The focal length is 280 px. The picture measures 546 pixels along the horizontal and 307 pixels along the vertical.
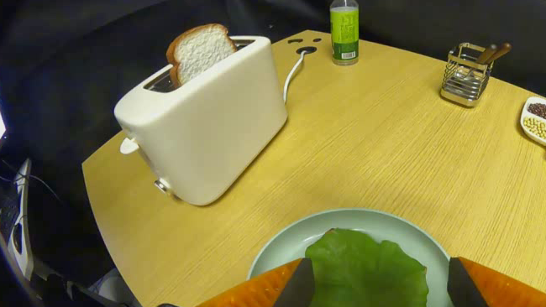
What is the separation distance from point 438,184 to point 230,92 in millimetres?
294

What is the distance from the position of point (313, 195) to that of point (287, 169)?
6.5cm

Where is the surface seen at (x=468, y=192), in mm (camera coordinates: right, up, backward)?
(240, -59, -278)

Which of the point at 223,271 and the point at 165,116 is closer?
the point at 165,116

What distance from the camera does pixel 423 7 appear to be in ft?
1.647

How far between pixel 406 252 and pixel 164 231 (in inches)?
12.56

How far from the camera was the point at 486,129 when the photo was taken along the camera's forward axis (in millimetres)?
346

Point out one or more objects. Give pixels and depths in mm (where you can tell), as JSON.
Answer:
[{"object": "pale green plate", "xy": [278, 250], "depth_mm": 265}, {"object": "white toaster", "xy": [207, 121], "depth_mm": 312}, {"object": "green lettuce leaf", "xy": [370, 298]}, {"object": "green-labelled bottle", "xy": [344, 25], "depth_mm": 511}]

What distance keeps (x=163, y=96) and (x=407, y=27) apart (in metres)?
0.609

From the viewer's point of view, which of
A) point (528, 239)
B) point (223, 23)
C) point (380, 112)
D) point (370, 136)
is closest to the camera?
point (528, 239)

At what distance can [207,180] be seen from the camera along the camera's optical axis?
341 millimetres

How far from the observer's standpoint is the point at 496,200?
0.254 metres

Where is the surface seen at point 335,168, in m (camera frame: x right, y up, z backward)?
(0.086, -0.023, -0.371)

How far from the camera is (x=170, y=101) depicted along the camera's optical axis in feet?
0.889

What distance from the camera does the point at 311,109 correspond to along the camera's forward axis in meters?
0.488

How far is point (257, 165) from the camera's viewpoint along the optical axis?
0.410m

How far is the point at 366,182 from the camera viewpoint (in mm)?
340

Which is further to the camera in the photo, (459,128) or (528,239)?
(459,128)
